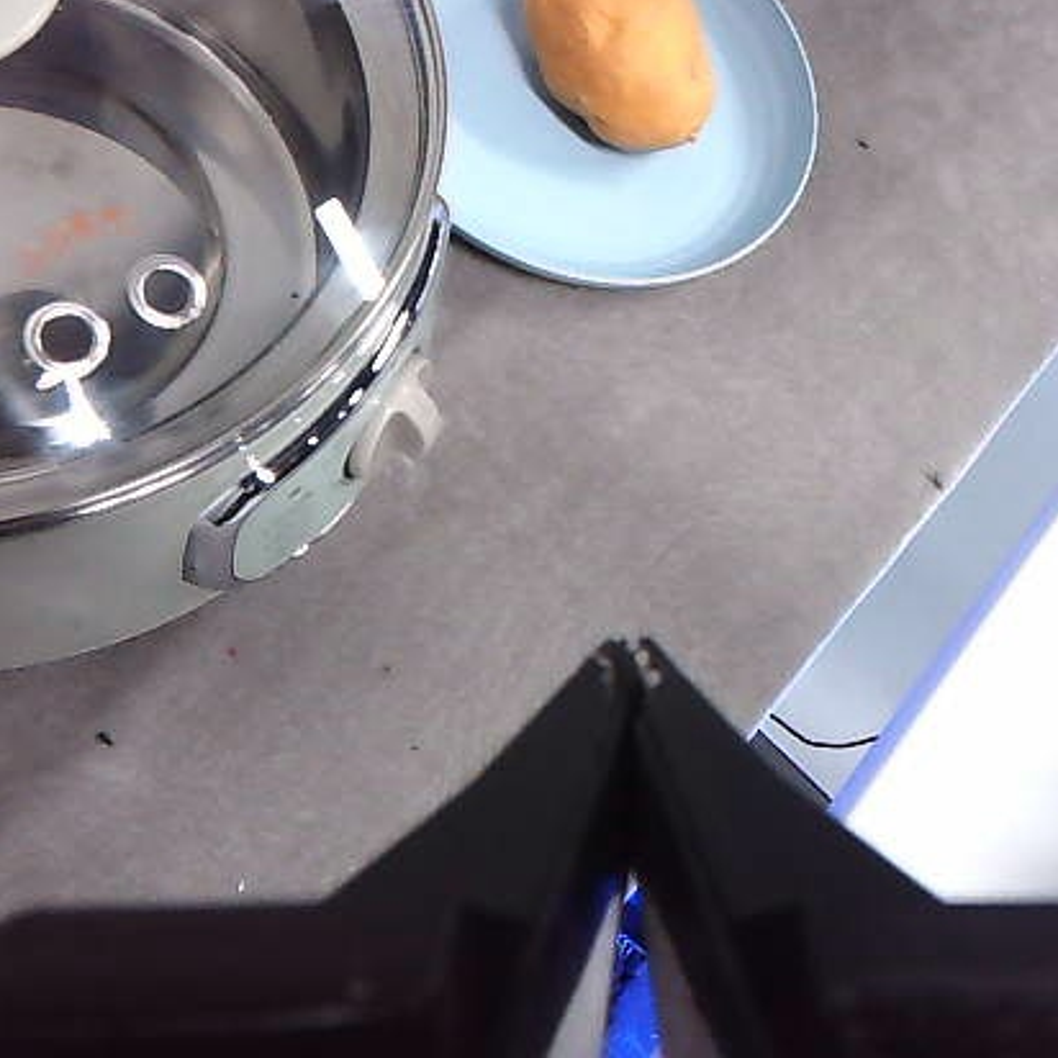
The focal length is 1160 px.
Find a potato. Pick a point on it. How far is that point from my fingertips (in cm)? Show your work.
Where the fingertips would meet: at (626, 678), depth: about 13.3 cm
Potato: at (612, 11), depth: about 44.7 cm
Forward = object depth - fingertip depth = 44.7 - 13.3 = 31.4 cm
Right of the fingertips: about -0.6 cm
Down from the fingertips: about -19.2 cm
Total distance = sqrt(forward^2 + right^2 + down^2) = sqrt(31.4^2 + (-0.6)^2 + (-19.2)^2) = 36.8 cm
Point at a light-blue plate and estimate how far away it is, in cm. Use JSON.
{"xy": [571, 209], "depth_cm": 46.7}
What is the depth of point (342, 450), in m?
0.303
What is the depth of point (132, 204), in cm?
34.2
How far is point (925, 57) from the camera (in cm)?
56.2
